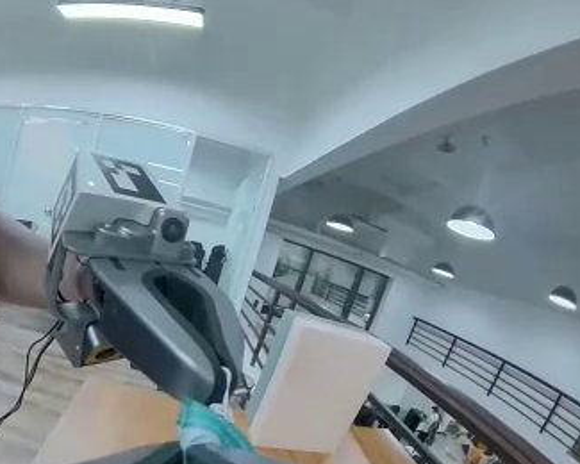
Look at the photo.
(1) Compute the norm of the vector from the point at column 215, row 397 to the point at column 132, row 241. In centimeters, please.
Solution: 11.3 centimeters.
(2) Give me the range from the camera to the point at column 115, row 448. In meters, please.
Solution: 0.321 meters.
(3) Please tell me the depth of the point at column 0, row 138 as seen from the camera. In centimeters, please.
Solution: 212.8 centimeters.
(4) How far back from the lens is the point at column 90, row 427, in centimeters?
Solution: 33.9 centimeters.
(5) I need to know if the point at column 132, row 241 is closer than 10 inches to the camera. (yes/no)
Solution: Yes.
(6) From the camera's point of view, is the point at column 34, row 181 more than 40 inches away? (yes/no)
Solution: Yes.
